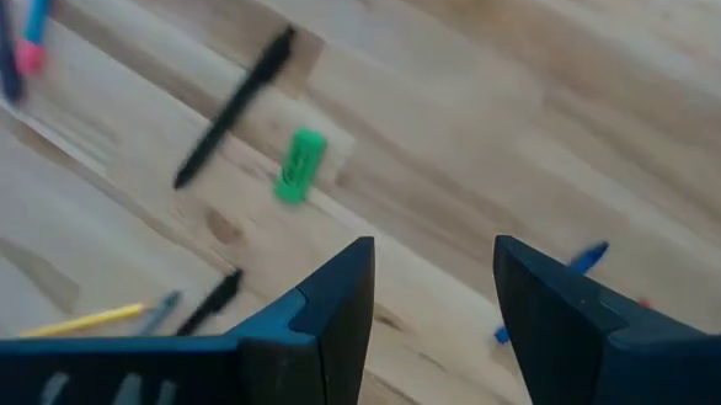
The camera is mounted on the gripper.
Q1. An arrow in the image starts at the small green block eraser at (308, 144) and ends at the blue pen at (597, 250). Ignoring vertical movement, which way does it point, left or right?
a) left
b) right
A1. b

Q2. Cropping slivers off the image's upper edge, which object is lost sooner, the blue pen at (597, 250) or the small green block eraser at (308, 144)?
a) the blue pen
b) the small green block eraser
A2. b

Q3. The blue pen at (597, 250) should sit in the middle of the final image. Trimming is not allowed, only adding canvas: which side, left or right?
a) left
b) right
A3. b

